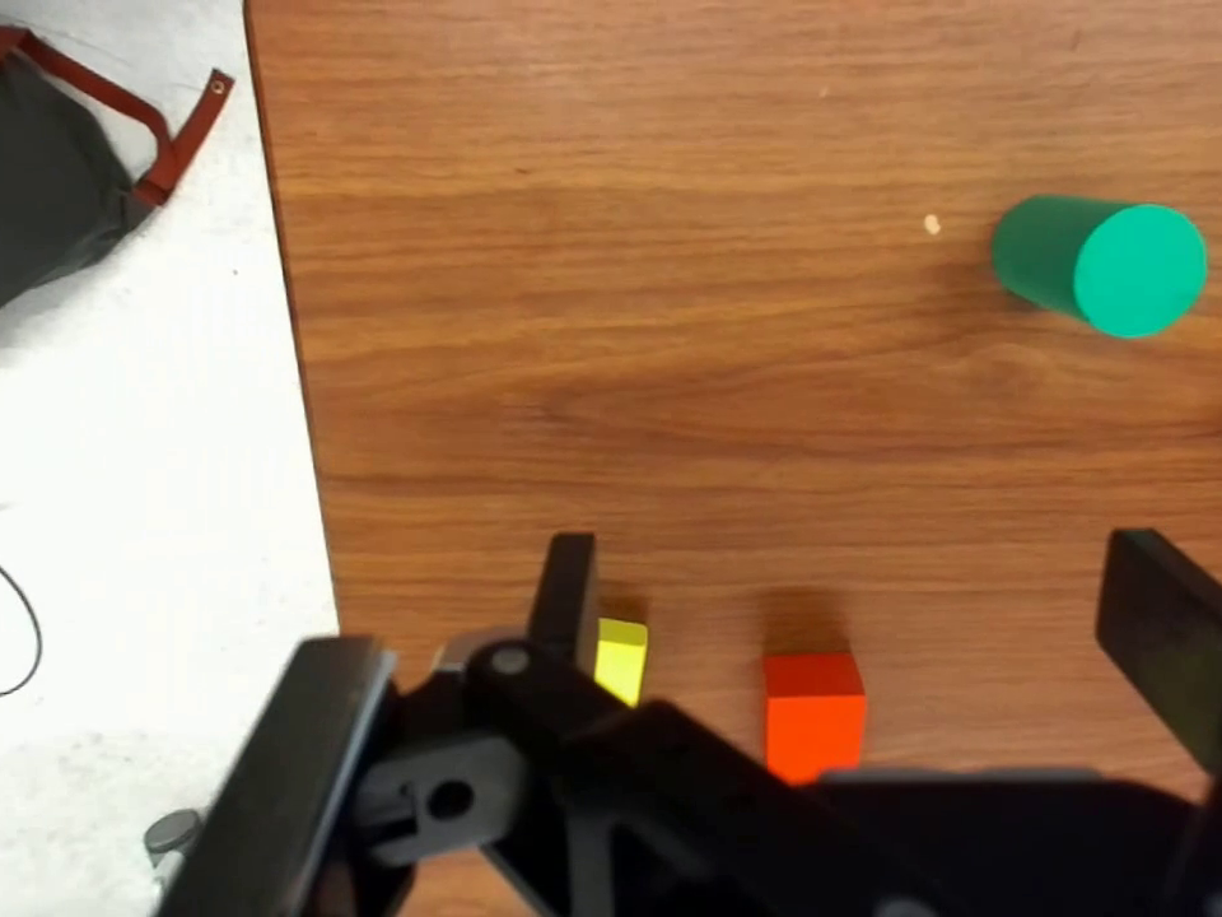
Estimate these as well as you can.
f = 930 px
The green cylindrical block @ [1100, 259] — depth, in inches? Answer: About 8.4in from the camera.
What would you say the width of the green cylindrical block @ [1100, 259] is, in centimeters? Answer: 2.9cm
